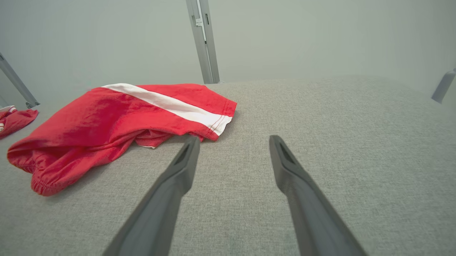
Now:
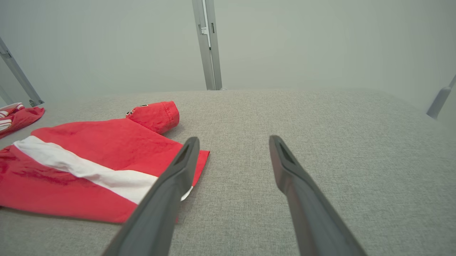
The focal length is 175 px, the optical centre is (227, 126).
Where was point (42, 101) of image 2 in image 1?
[38, 103]
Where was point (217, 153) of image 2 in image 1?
[214, 149]
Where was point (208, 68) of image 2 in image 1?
[205, 61]
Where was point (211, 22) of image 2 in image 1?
[205, 13]
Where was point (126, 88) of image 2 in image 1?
hidden
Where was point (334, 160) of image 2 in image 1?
[338, 152]
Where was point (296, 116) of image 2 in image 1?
[297, 106]
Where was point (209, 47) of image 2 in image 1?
[205, 41]
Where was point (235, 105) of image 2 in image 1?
[232, 98]
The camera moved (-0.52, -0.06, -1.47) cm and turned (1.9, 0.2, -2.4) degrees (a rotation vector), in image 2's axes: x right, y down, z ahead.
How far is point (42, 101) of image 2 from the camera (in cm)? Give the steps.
Match in image 1: (38, 103)
Lens distortion: too large to triangulate
Estimated depth ≈ 93.4 cm
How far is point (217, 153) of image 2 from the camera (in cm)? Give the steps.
Match in image 1: (214, 149)
Lens distortion: small
With the camera's turn undone = (214, 149) rotated by (-1.9, -0.2, 2.4) degrees = (212, 154)
Disparity in x = 212 - 217 = -5 px, too small to triangulate
Estimated depth ≈ 25.5 cm
